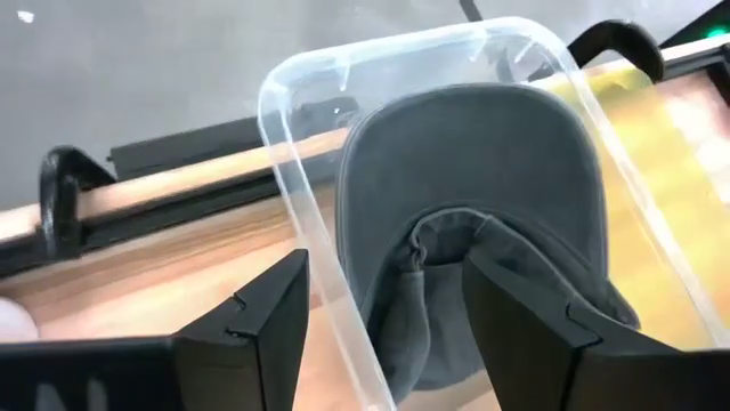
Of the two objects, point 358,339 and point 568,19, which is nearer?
point 358,339

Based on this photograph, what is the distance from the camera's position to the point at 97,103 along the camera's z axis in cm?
116.0

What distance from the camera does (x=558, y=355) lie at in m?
0.07

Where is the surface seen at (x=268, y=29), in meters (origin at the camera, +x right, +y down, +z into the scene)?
(-0.376, -0.685, 1.396)

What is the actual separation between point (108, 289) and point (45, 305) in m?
0.04

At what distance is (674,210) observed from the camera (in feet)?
1.37

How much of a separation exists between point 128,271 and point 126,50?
1295mm

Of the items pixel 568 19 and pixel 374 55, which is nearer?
pixel 374 55

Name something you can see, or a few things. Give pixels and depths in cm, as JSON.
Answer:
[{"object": "hat", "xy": [434, 298], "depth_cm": 28.1}]

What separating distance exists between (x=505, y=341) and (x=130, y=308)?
0.28 m

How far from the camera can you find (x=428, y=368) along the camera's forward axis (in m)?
0.28

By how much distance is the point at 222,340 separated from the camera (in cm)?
5.8

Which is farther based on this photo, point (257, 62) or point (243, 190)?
point (257, 62)

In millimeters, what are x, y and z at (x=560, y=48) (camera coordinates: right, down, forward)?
(118, -98, 223)

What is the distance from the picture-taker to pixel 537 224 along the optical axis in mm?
239

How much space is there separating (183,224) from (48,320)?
105mm

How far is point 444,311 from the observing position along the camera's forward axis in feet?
0.92

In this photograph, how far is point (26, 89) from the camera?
1124 millimetres
